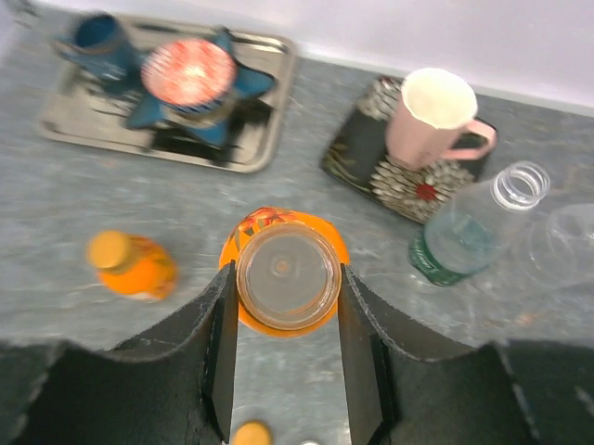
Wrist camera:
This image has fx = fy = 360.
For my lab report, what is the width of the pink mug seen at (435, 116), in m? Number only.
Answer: 0.100
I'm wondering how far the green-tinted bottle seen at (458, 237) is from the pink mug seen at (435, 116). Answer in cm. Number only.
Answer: 17.0
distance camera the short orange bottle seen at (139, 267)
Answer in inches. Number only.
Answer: 14.2
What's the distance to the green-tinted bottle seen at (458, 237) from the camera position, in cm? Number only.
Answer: 30.8
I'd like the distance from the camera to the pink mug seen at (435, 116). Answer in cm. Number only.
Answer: 41.1
